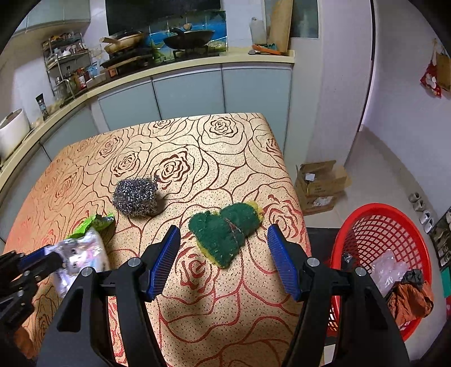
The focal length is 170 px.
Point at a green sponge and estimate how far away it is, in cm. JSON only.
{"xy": [221, 232], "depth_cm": 14.1}
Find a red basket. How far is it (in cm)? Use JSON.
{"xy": [368, 236], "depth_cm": 20.2}
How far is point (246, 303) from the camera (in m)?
0.121
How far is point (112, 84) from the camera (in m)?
0.678
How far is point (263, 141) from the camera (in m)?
0.279
